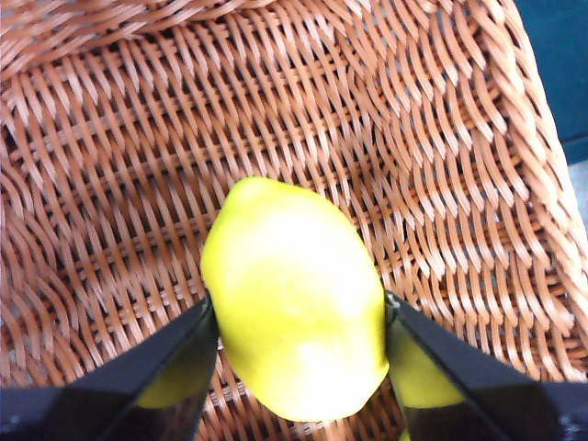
Hey, can you tell me if the lemon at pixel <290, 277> is wider than 3 in? Answer yes or no.
No.
Determine whether the brown wicker basket at pixel <402, 109> must move left or right to become horizontally centred in the image.
Left.
In the frame, is the brown wicker basket at pixel <402, 109> to the right or to the left of the lemon?
Right.
In the photo, compared with the lemon, is the brown wicker basket at pixel <402, 109> down or up?
Up.
